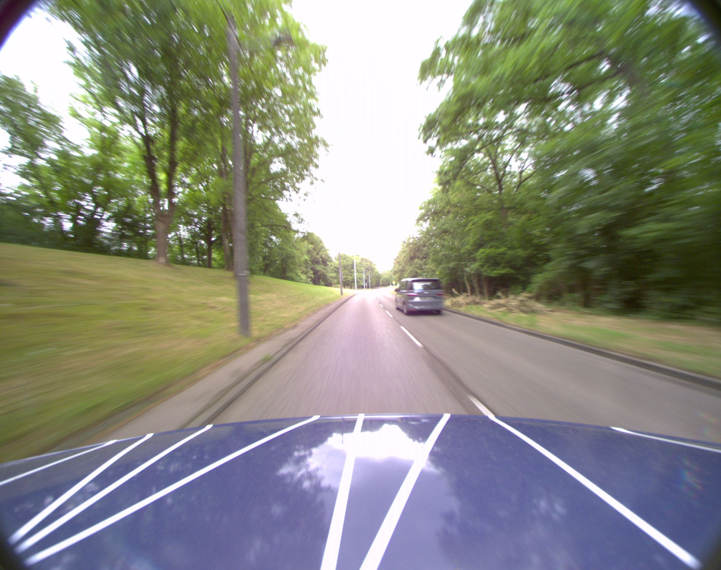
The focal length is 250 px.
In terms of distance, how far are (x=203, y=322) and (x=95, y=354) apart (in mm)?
3647

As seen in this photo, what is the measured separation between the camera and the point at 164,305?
8.40 meters

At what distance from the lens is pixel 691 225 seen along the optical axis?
237 inches

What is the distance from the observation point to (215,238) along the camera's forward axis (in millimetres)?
34449

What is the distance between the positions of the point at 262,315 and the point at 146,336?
219 inches

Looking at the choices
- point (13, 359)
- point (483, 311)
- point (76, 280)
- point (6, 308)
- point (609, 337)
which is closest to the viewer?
point (13, 359)

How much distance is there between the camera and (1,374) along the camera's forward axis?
3.53 metres

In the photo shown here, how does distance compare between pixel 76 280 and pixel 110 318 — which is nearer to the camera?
pixel 110 318

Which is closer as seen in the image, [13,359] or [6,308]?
[13,359]

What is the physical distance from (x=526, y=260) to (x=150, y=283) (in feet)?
69.5

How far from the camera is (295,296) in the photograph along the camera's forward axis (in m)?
21.4

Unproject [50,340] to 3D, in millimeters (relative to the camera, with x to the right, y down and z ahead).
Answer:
(-5713, 960, 4644)

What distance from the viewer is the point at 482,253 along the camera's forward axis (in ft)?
50.9

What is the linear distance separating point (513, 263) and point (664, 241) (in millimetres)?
10759

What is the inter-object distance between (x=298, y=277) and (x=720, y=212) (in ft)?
207

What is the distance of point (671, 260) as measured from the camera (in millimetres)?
6940

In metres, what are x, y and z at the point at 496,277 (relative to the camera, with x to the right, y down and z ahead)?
(7.80, -0.59, 14.69)

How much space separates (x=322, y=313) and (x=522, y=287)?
39.7ft

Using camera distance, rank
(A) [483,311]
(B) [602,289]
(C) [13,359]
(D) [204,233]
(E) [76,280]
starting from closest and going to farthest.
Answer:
(C) [13,359] → (E) [76,280] → (B) [602,289] → (A) [483,311] → (D) [204,233]

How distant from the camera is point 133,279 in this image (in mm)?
10379

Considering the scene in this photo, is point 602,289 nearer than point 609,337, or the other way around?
point 609,337

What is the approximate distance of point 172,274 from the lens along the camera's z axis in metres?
14.1

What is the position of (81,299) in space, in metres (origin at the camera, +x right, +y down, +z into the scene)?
(-7.45, 0.30, 6.72)
